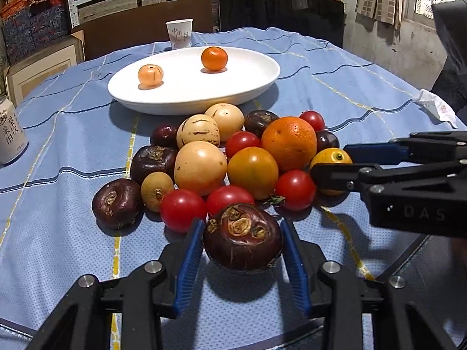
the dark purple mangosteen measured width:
3.8cm.
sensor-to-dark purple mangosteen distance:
10.0cm.
